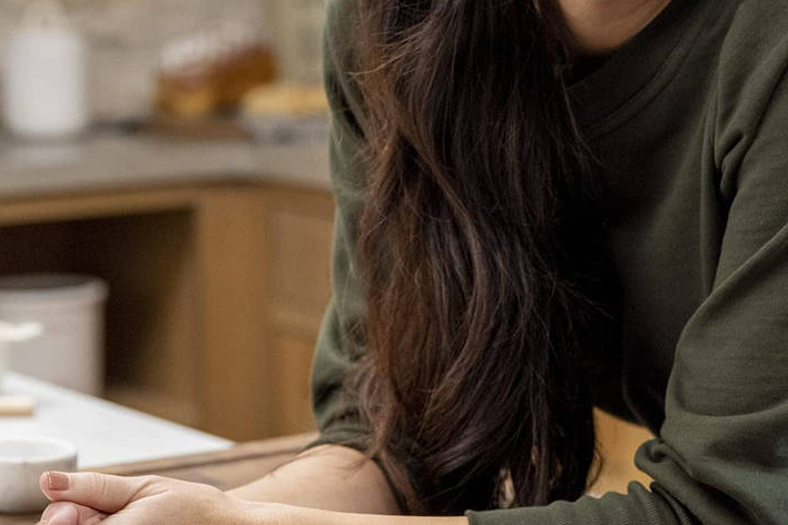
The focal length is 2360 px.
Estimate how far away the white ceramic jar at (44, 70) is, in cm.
443.4
